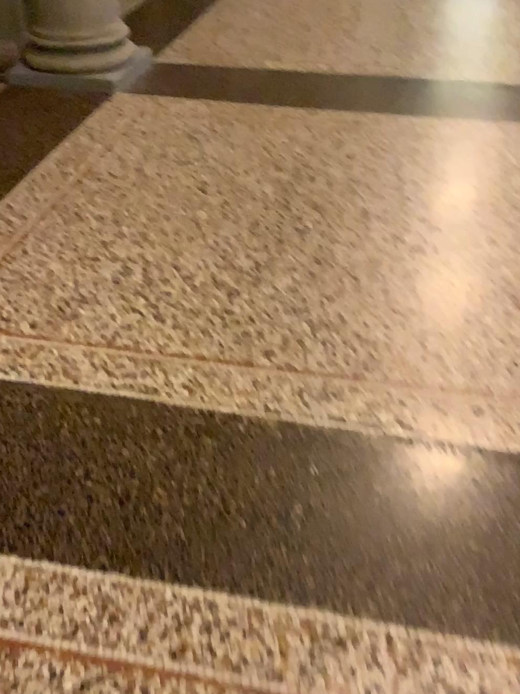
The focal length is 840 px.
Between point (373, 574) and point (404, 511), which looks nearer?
point (373, 574)

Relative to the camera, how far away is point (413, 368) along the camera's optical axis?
2190mm

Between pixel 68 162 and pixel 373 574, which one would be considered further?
pixel 68 162

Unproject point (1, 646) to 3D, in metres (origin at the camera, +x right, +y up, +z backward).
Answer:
(-0.45, -0.52, -1.44)

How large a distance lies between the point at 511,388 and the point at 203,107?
7.64 ft

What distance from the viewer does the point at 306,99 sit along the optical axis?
405 centimetres

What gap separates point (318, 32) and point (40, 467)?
396 cm

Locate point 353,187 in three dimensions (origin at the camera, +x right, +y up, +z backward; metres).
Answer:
(0.35, 0.59, -3.19)

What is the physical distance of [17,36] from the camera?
13.3ft

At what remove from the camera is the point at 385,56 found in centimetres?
470

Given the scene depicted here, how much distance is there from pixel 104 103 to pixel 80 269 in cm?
159

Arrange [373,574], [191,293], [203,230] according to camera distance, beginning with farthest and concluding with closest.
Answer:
1. [203,230]
2. [191,293]
3. [373,574]

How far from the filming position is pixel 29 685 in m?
1.38

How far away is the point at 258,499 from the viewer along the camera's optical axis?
1.76 m

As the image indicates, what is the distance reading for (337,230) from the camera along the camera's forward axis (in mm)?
2868

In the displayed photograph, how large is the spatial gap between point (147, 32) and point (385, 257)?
2889 millimetres

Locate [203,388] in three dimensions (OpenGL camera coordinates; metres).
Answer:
(-0.14, -0.10, -2.09)

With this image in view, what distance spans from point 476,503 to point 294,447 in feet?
1.36

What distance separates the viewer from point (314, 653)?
56.8 inches

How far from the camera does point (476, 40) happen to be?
4983 millimetres

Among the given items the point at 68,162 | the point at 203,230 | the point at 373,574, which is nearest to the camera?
the point at 373,574

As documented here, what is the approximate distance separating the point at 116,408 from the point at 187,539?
467 millimetres

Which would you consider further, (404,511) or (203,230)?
(203,230)
